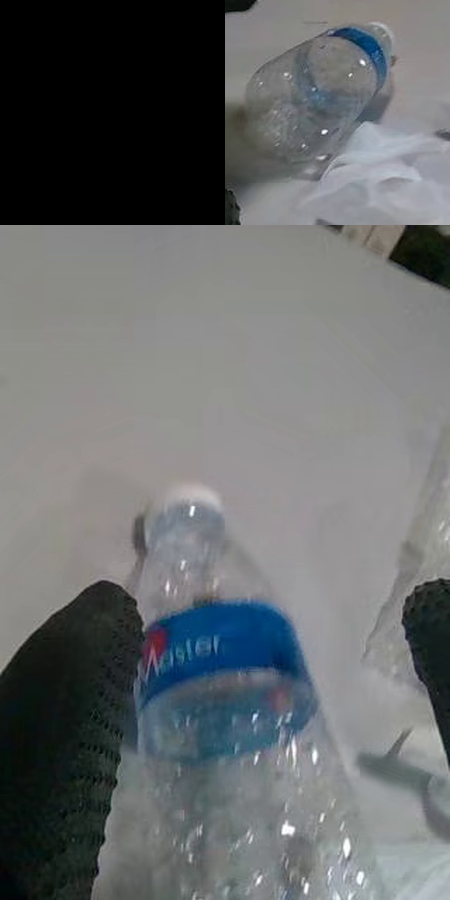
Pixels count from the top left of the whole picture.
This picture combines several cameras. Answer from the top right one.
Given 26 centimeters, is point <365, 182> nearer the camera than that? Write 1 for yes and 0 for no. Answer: 1
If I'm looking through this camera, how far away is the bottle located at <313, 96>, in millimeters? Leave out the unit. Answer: 240
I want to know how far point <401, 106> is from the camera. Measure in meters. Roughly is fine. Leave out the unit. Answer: 0.28
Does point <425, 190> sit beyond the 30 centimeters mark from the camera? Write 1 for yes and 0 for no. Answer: 0
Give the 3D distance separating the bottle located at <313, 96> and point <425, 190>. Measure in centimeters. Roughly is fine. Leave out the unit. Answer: 8
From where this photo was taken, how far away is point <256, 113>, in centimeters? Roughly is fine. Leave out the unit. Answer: 25
